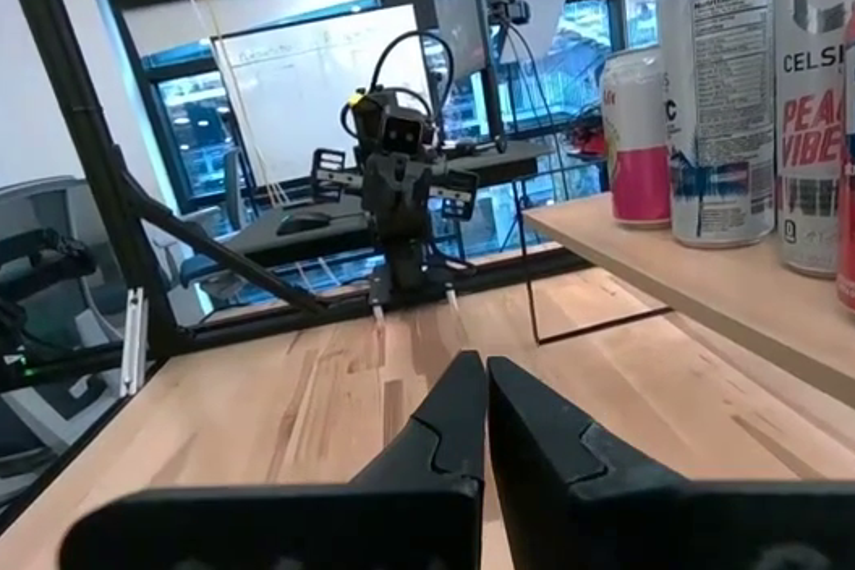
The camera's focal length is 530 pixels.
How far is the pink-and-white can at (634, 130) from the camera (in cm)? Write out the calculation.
Physical size ≈ 11.8 cm
Endpoints: (630, 50), (640, 226)
Apparent size = √((640 − 630)² + (226 − 50)²) = 176 px
Depth = focal length × physical size ÷ apparent size = 530 × 11.8 ÷ 176 = 35.5 cm
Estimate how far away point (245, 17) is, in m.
3.301
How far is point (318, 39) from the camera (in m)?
3.318
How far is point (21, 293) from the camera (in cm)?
81.0
